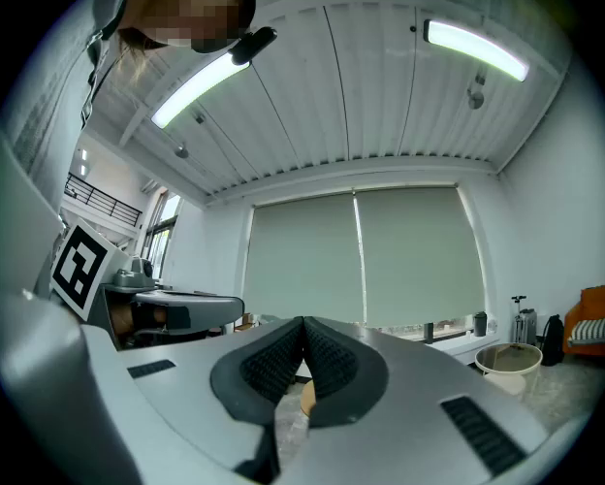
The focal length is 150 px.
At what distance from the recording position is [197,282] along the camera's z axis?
2319mm

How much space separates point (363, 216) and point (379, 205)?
0.319m

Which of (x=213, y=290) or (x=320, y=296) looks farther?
(x=213, y=290)

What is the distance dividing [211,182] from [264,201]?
1.156 metres

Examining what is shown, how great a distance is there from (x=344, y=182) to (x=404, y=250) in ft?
4.242

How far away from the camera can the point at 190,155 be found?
1785 millimetres

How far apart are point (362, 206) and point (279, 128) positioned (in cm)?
155.5

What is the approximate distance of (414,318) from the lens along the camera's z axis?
142.7cm

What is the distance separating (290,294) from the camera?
1984 mm

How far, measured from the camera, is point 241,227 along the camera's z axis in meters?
2.360

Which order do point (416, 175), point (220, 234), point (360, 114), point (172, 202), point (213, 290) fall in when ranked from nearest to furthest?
point (360, 114) → point (416, 175) → point (213, 290) → point (220, 234) → point (172, 202)

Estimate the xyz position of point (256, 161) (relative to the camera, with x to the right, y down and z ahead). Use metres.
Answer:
(-0.717, -1.264, 2.058)

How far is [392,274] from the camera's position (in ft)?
5.489

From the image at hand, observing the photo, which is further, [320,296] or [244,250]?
[244,250]

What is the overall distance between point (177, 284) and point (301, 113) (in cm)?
371.6

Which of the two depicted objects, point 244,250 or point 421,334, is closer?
point 421,334

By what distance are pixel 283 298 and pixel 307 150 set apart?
7.021 feet

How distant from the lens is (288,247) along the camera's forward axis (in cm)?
220.3

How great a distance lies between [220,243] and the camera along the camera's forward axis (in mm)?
2394

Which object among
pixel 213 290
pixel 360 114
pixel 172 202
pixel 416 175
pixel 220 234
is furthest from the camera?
pixel 172 202

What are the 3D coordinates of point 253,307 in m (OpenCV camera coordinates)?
(-0.753, 0.993, 2.083)

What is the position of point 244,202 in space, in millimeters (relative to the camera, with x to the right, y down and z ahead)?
(-1052, -736, 2519)

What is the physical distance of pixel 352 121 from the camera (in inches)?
55.99
